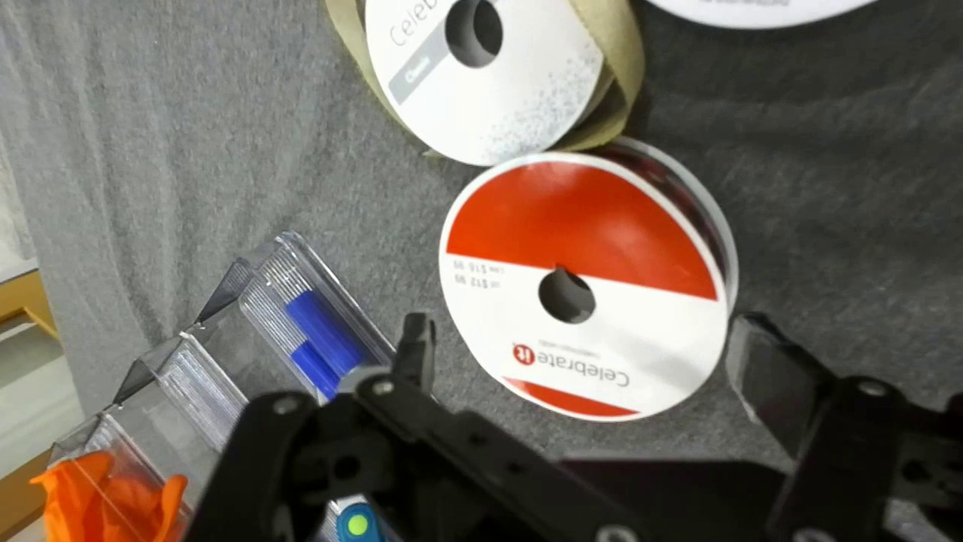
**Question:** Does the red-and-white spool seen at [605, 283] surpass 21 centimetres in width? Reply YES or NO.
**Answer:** NO

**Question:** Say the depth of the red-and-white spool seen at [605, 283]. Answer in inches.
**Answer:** 7 inches

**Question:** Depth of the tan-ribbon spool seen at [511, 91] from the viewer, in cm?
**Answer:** 17 centimetres

